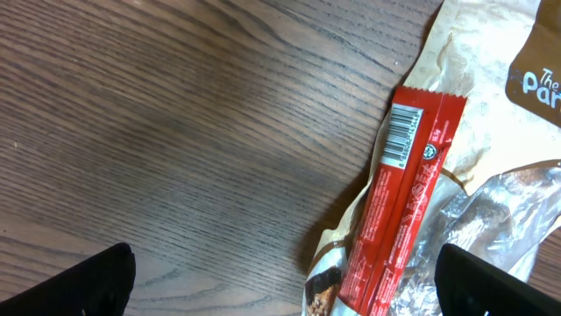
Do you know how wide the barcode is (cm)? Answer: Approx. 1.3 centimetres
